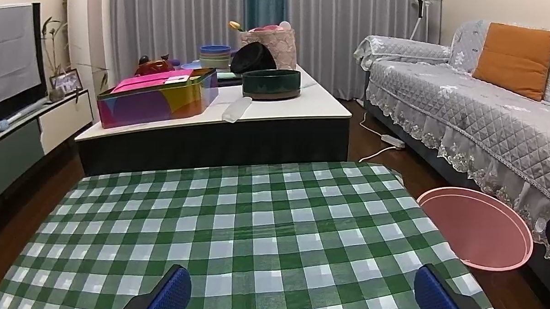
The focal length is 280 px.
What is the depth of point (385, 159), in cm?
133.5
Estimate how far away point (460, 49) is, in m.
1.642
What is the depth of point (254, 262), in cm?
33.3
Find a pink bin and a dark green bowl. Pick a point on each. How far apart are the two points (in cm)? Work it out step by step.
Pink bin: pixel (484, 232), depth ≈ 53.3 cm
Dark green bowl: pixel (281, 84), depth ≈ 61.5 cm
Offset in the image plane ≈ 57.0 cm
Depth offset = 61.5 - 53.3 = 8.2 cm
Total distance = √(offset in the image plane² + depth offset²) = √(57.0² + 8.2²) = 57.6 cm
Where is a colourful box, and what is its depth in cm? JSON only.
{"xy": [175, 94], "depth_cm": 49.1}
